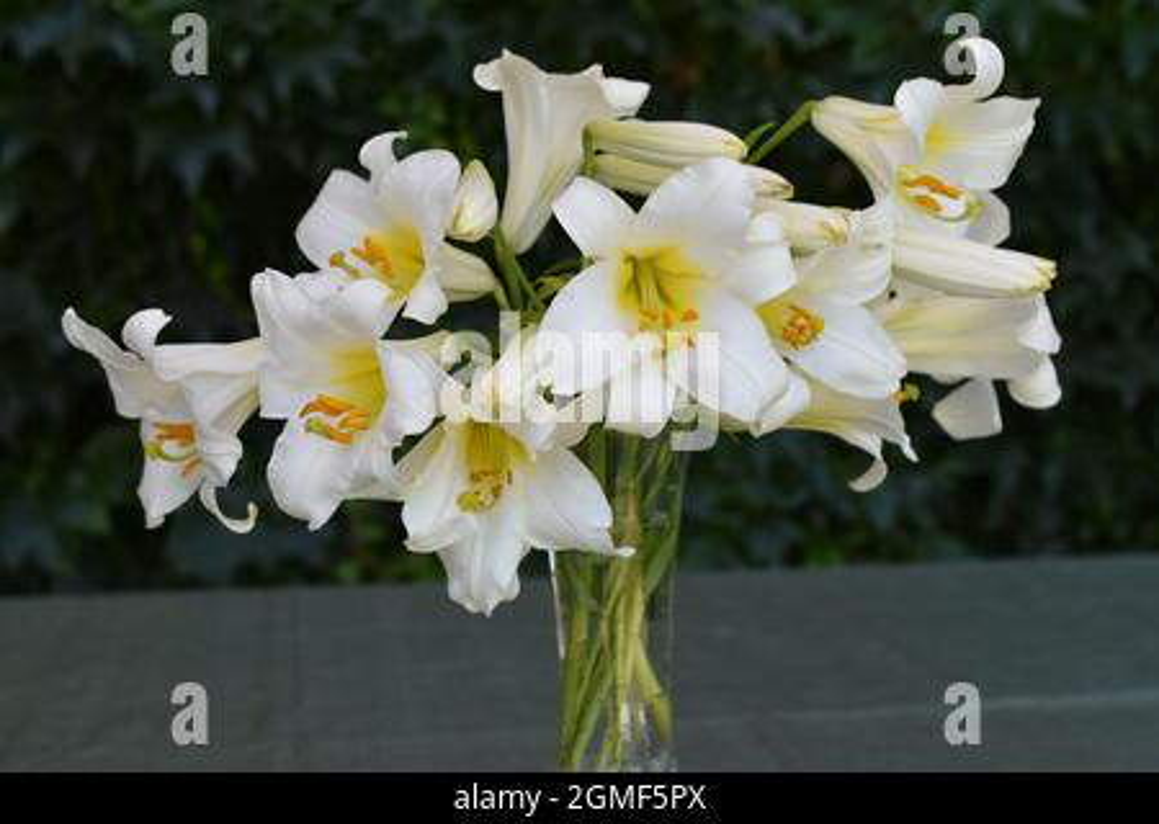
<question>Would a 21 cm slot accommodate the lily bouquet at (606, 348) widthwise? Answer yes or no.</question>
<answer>no</answer>
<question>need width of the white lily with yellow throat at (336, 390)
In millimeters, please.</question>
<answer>124 mm</answer>
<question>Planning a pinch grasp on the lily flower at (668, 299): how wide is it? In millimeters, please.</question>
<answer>143 mm</answer>
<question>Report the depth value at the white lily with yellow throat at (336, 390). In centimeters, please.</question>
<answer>141.5 cm</answer>
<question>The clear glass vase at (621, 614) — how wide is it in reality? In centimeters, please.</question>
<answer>6.4 cm</answer>
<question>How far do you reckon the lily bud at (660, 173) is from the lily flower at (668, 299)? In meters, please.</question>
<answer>0.085 m</answer>
